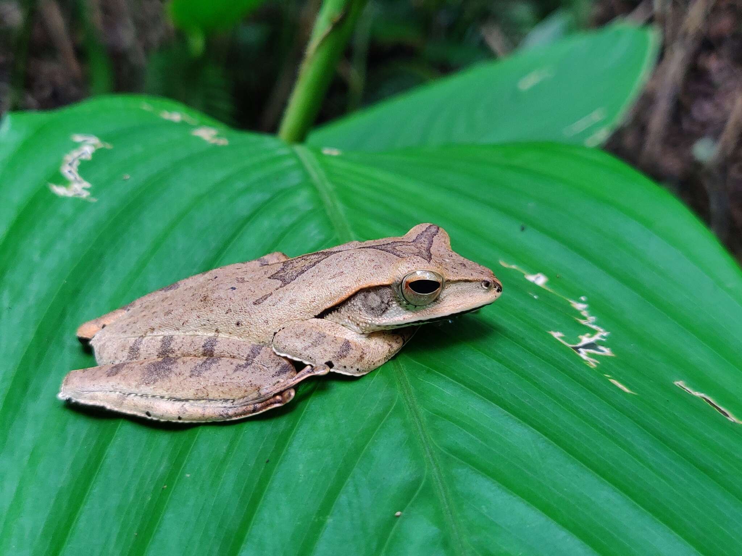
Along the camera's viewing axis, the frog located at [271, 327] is 3.5 inches out.
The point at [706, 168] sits 8.0 inches from the camera.
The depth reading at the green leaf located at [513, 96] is 6.3 inches.
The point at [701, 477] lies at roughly 2.8 inches from the camera.
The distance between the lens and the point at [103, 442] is 3.1 inches.
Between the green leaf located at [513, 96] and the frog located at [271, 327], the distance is 4.1 inches.
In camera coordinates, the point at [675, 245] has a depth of 3.7 inches.
